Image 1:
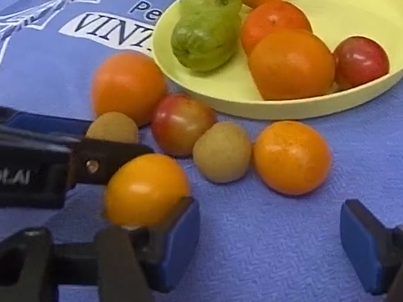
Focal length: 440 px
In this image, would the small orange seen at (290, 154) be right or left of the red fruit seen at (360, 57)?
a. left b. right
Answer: a
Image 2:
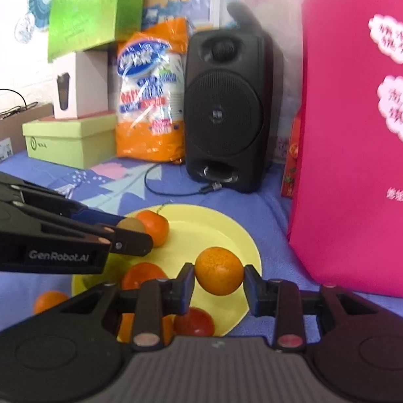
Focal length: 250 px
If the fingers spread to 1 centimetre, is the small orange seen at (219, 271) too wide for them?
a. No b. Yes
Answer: b
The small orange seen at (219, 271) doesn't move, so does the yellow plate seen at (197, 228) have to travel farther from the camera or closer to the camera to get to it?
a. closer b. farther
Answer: a
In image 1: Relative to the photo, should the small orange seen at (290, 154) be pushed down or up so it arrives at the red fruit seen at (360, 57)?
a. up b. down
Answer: a
